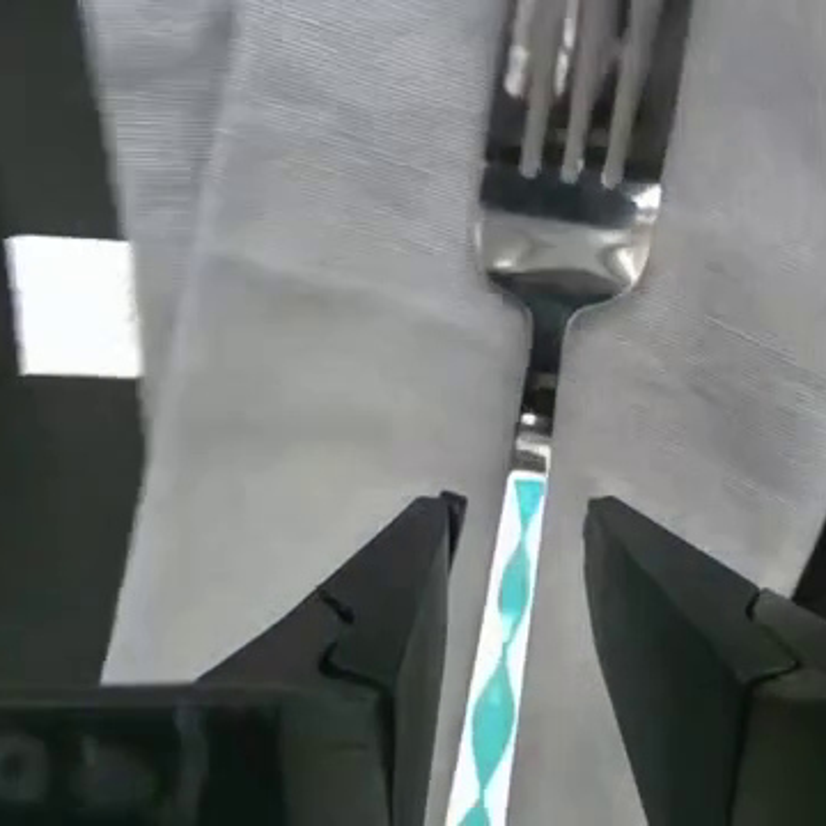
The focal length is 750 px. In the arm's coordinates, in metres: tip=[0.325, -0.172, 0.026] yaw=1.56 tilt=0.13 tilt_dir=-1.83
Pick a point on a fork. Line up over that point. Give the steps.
Fork: at (595, 49)
Going straight down, the gripper lands at: (541, 472)
Error right in the picture ≈ 0.005 m
Error up in the picture ≈ 0.068 m
Picture right, in the arm's axes = (cos(yaw), sin(yaw)) = (cos(1.56), sin(1.56)) = (0.011, 1.000)
Picture up, in the arm's axes = (-sin(yaw), cos(yaw)) = (-1.000, 0.011)
Move = error right × picture right + error up × picture up = 0.005 × (0.011, 1.000) + 0.068 × (-1.000, 0.011) = (-0.068, 0.006) m
Target = tip + move = (0.325, -0.172) + (-0.068, 0.006) = (0.257, -0.166) m
Distance to move = √((-0.068)² + 0.006²) = 0.068 m
Lined up before moving (within 0.02 m)? 0.068 ≥ 0.02, so no
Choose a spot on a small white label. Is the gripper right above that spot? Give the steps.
Small white label: at (69, 274)
Going straight down, the gripper lands at: (541, 472)
Error right in the picture ≈ -0.084 m
Error up in the picture ≈ 0.033 m
Picture right, in the arm's axes = (cos(yaw), sin(yaw)) = (cos(1.56), sin(1.56)) = (0.011, 1.000)
Picture up, in the arm's axes = (-sin(yaw), cos(yaw)) = (-1.000, 0.011)
Move = error right × picture right + error up × picture up = -0.084 × (0.011, 1.000) + 0.033 × (-1.000, 0.011) = (-0.034, -0.084) m
Target = tip + move = (0.325, -0.172) + (-0.034, -0.084) = (0.291, -0.256) m
Distance to move = √((-0.034)² + (-0.084)²) = 0.091 m
Lined up (within 0.02 m)? 0.091 ≥ 0.02, so no
